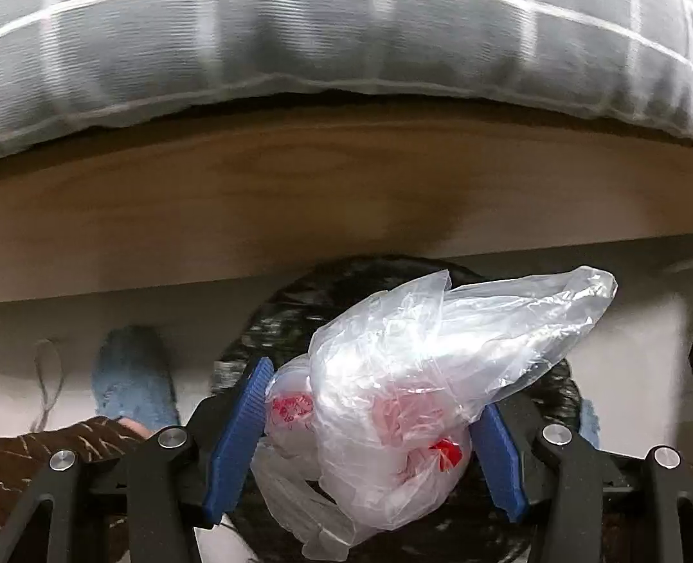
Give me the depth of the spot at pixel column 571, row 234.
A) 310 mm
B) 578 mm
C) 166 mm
A

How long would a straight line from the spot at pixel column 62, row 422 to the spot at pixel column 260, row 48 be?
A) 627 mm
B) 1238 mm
A

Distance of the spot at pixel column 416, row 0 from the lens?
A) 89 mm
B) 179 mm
A

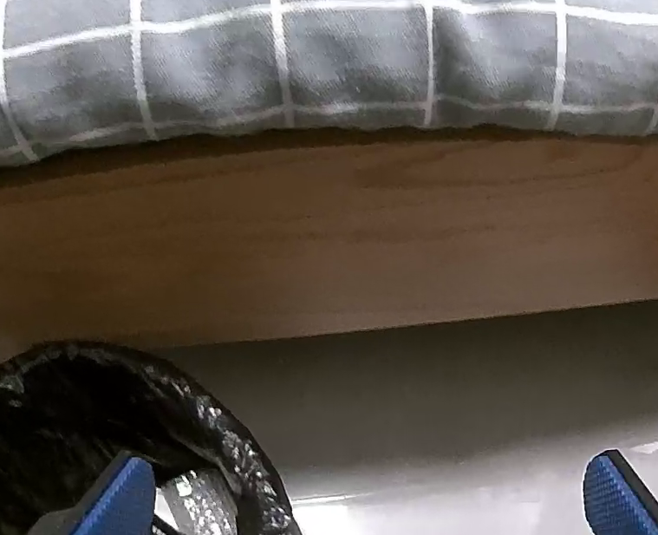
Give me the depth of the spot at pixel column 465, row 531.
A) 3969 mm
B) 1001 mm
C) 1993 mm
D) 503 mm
D

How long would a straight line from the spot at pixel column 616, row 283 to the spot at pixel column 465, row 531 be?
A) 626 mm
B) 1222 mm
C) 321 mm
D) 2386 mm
C

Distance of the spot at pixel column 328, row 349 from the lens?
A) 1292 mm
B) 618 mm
B

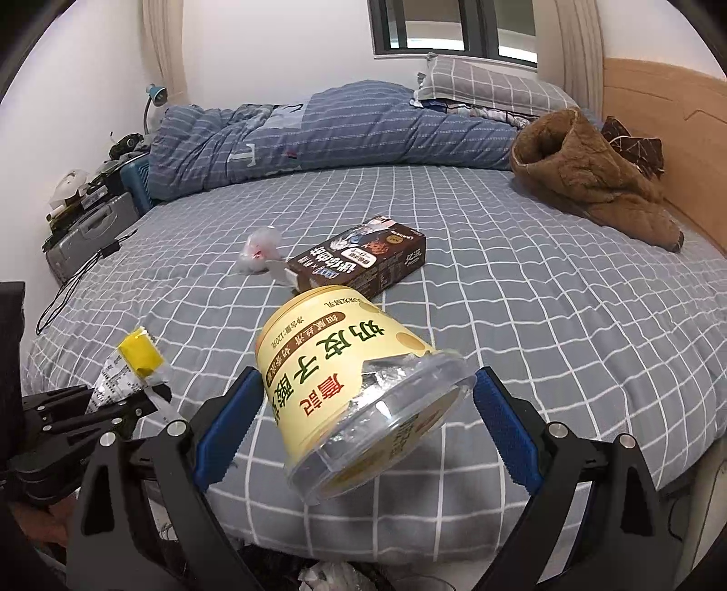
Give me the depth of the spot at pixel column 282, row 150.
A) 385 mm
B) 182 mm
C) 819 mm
C

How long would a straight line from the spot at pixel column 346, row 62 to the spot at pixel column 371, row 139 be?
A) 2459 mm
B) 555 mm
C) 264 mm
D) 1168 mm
B

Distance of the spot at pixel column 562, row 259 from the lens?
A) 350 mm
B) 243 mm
A

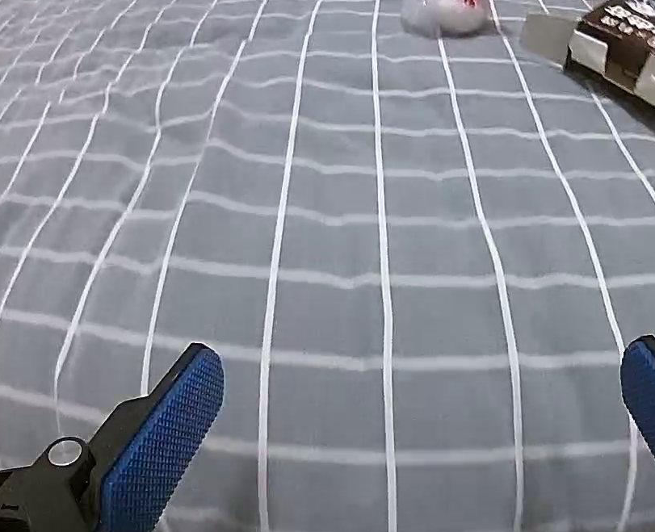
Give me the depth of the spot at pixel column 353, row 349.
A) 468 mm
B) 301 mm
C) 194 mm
C

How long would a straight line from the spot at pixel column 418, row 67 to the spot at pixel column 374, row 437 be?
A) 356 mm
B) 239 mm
B

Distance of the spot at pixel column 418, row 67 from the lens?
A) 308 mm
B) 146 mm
A

